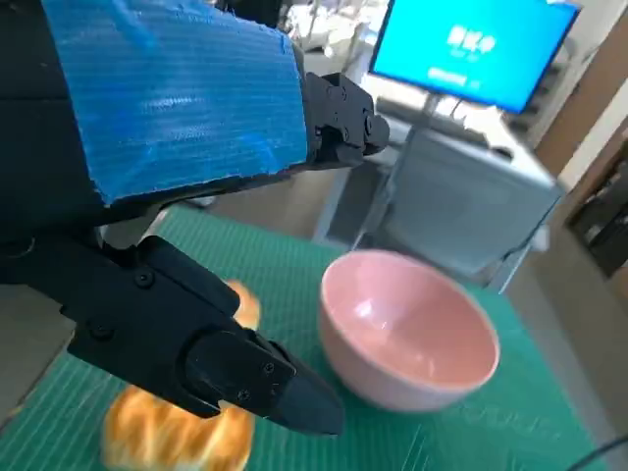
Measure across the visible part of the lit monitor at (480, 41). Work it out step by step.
Real span ≈ 46.9 cm
Edge pixels: (386, 15), (552, 61)
Span in the image = √((552 − 386)² + (61 − 15)²) = 172 px
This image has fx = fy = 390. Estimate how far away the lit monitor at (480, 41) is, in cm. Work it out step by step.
Depth = focal length × real span / span in the image = 390 × 46.9 / 172 = 106.3 cm
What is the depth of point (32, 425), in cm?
29.4
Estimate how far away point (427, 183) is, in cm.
115.3
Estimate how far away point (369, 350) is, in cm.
45.4
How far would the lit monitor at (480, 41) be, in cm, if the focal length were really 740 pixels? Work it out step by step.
Depth = focal length × real span / span in the image = 740 × 46.9 / 172 = 201.8 cm
